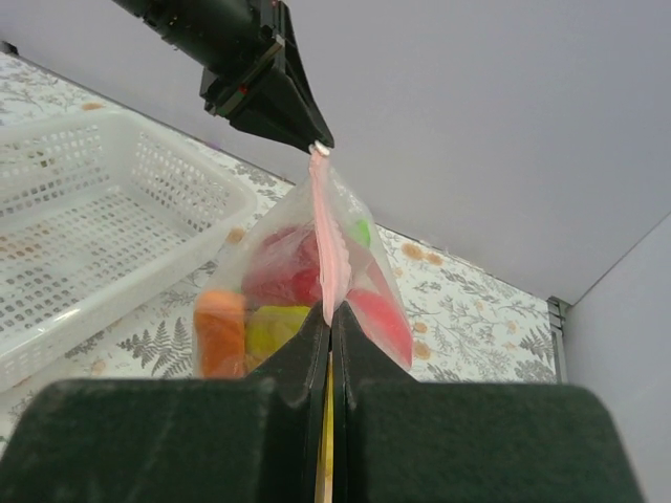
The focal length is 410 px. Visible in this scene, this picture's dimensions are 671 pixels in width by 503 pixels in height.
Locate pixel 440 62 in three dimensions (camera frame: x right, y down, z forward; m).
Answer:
(0.148, -0.273, 0.576)

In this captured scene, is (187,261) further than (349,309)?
Yes

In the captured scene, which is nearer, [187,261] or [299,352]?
[299,352]

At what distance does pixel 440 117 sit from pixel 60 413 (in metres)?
0.654

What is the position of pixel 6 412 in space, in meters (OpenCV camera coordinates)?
(-0.284, 0.135, 0.352)

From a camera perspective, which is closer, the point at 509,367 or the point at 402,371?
the point at 402,371

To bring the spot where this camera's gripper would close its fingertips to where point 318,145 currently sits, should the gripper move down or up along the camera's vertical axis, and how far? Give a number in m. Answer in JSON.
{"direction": "up", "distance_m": 0.109}

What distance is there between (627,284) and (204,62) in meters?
0.649

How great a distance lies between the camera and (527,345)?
2.032 feet

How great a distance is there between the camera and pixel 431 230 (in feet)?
2.409

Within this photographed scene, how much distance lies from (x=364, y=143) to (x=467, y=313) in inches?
12.56

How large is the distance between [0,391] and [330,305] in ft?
1.229

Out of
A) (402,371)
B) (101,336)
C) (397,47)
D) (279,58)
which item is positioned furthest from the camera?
(397,47)

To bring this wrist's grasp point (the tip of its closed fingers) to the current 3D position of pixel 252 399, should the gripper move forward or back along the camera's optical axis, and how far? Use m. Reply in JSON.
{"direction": "back", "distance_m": 0.116}

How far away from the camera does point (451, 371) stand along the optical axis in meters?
0.537

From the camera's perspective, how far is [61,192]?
504 mm

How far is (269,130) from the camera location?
0.322 metres

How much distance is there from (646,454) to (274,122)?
0.520 m

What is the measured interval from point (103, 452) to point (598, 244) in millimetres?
764

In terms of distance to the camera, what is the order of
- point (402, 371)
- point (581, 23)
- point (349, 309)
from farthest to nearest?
point (581, 23)
point (349, 309)
point (402, 371)

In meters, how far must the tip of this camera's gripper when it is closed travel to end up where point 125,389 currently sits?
0.117

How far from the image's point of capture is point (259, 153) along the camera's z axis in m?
0.753

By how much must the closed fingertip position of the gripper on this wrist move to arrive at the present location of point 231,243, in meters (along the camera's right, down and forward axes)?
(-0.143, -0.036, 0.420)

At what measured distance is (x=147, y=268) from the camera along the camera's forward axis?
377mm

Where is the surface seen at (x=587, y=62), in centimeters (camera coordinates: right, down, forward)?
(32.4, -25.0, 52.4)

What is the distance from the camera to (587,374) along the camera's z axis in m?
0.600

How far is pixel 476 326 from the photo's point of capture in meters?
0.613
